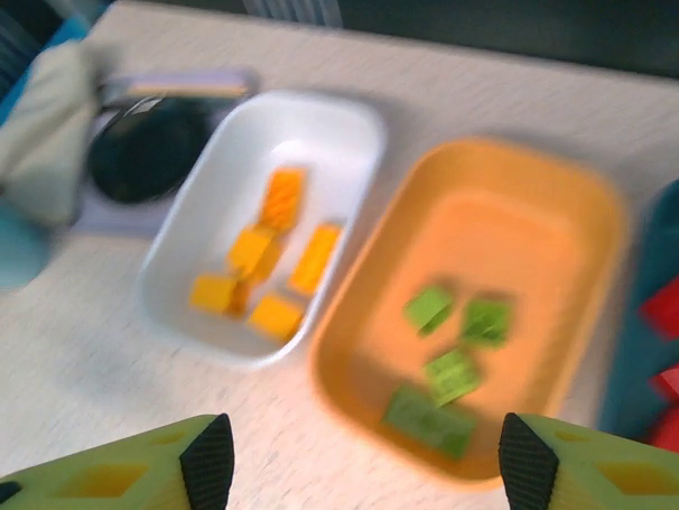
> If you faced the camera, which of your ears, right or left, would be nearer to the orange tub at (x=526, y=203)?
Left
> From the viewpoint of someone looking out from the camera, is the orange tub at (x=526, y=203) on their left or right?
Right
